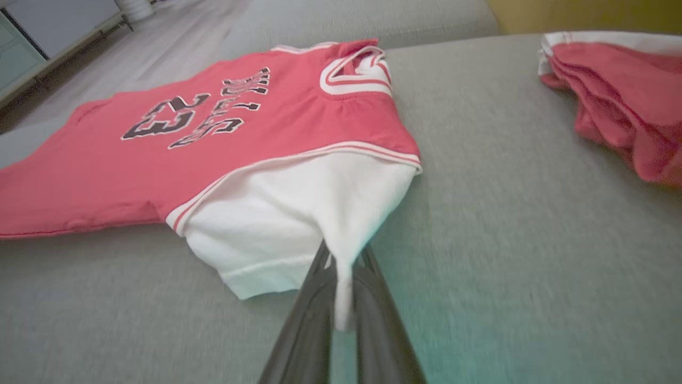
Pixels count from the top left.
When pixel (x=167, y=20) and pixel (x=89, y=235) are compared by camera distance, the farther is pixel (x=167, y=20).
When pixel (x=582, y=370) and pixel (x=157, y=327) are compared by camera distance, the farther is pixel (x=157, y=327).
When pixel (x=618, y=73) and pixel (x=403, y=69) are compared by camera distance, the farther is pixel (x=403, y=69).
